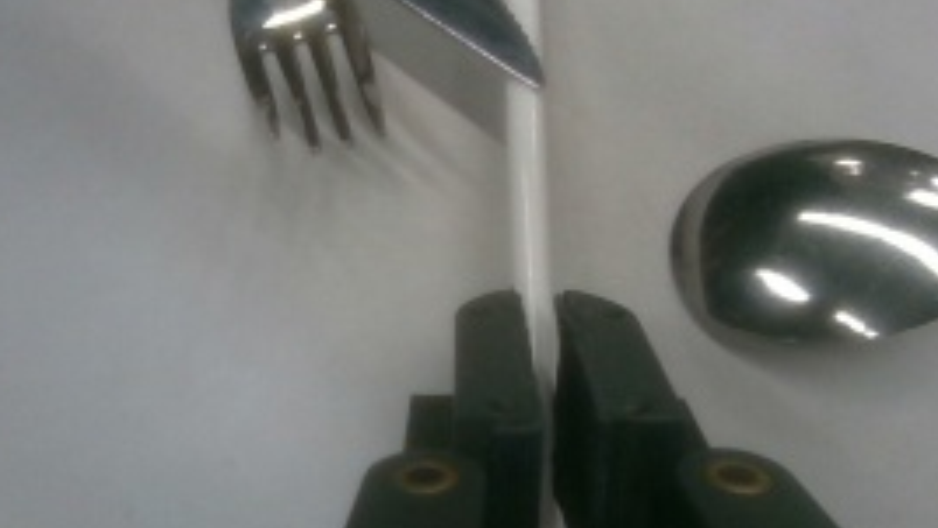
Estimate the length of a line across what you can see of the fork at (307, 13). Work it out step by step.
Actual size ≈ 2.4 cm
Opposite edges: (232, 33), (351, 3)
Size in pixels = sqrt((351 - 232)^2 + (33 - 3)^2) = 123 px
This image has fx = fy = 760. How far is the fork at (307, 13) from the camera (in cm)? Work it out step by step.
Distance = focal length * actual size / size in pixels = 760 * 2.4 / 123 = 14.8 cm
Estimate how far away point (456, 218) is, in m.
0.136
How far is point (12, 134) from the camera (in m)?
0.144
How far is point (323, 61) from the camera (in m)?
0.143
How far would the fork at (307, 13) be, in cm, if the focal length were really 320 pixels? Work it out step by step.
Distance = focal length * actual size / size in pixels = 320 * 2.4 / 123 = 6.2 cm
